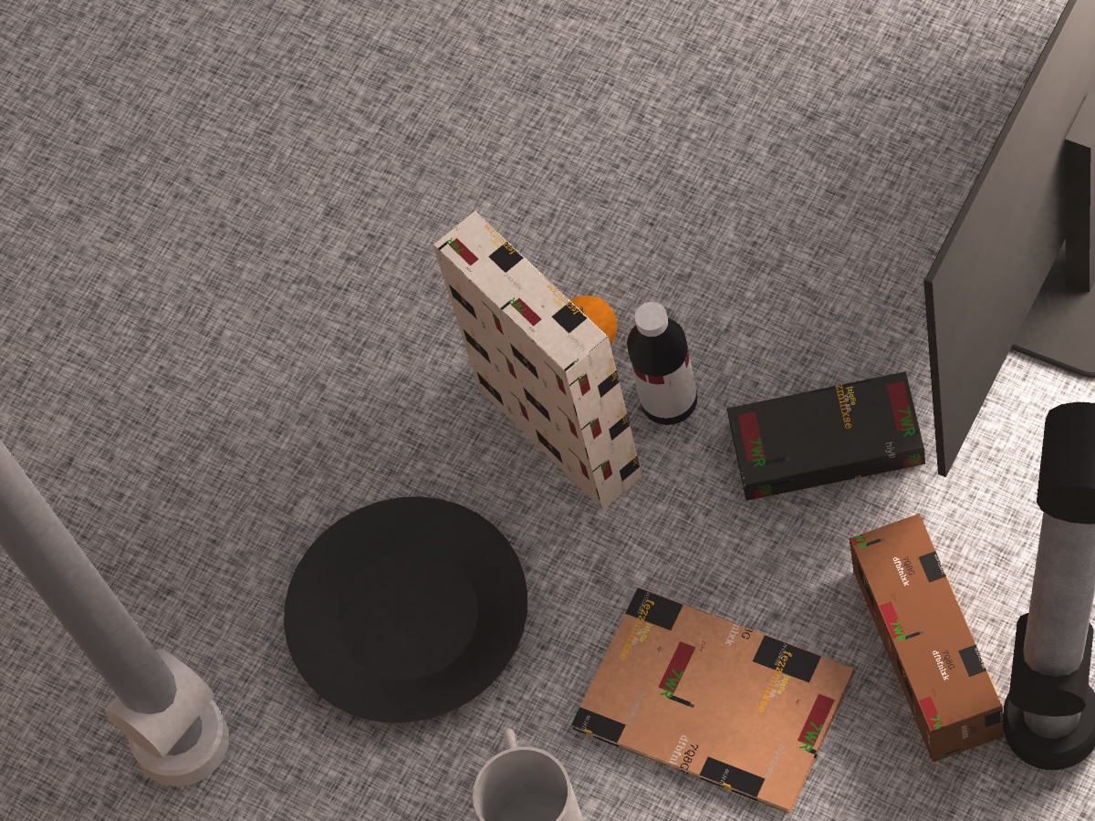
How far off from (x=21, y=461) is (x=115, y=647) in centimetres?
43.5

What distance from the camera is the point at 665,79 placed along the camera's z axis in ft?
11.89

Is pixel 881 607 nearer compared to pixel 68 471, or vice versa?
pixel 881 607

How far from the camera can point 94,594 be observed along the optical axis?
3.08m

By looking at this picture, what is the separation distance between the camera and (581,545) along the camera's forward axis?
3.40m

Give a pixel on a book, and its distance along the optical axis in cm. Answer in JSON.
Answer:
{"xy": [714, 700], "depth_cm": 329.4}

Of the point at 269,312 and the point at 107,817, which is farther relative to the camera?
the point at 269,312

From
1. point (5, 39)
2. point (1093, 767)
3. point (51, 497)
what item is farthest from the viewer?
point (5, 39)

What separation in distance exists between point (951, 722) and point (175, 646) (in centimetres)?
75.3

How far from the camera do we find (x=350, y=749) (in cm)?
333.1

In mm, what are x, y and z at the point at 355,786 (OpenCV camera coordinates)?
(-179, 351, 3313)

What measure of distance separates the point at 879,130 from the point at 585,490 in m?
0.49

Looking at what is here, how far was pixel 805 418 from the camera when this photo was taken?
3.39 meters

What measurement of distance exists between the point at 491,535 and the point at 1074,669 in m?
0.61

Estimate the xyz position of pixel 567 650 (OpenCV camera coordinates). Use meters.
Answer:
(0.018, 0.227, 3.348)

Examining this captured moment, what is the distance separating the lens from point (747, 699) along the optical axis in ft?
10.79

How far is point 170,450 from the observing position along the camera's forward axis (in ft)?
11.49

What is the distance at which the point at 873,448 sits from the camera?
336.4 centimetres

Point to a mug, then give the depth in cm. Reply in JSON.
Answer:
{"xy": [524, 786], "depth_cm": 326.6}
